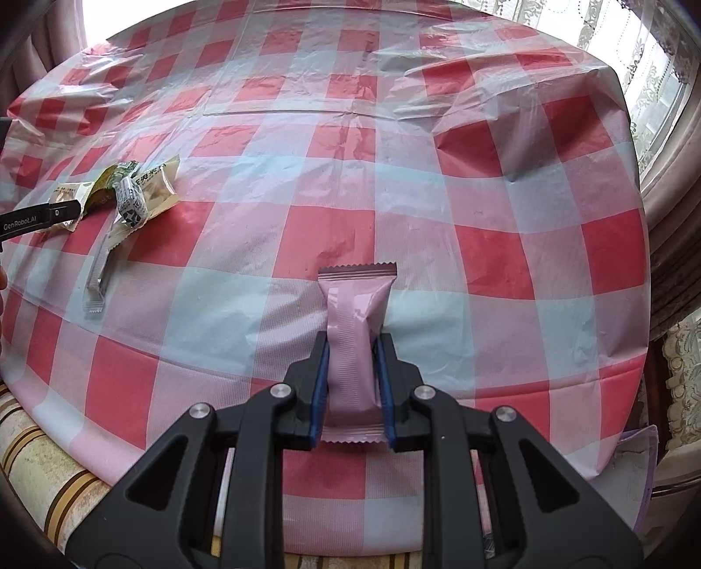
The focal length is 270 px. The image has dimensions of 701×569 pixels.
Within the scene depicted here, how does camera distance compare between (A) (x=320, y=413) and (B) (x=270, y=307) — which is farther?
(B) (x=270, y=307)

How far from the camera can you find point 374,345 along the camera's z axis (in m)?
0.114

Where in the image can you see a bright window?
[657,88]

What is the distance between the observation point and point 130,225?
129mm

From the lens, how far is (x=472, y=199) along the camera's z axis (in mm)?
192

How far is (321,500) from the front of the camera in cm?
8.8

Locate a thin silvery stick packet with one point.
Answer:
(99, 272)

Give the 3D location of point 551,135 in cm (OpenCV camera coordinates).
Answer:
(16.4, -11.4, 15.9)

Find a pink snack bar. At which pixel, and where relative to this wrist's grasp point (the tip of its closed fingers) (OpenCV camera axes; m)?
(355,337), offset (-0.001, -0.009, -0.020)

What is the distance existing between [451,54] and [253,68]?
0.256 metres

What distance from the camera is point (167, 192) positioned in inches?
5.78

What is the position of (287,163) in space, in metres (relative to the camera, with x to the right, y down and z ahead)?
(-0.053, -0.085, 0.194)

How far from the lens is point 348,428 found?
0.100 metres

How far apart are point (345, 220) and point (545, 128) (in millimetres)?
187

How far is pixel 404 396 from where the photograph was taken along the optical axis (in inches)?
3.14

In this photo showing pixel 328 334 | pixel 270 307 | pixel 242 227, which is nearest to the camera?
pixel 328 334

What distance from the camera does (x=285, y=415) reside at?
0.238 ft

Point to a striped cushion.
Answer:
(53,473)

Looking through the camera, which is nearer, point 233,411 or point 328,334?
point 233,411

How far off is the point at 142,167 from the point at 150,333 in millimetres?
178

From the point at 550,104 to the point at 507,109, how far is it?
0.043m
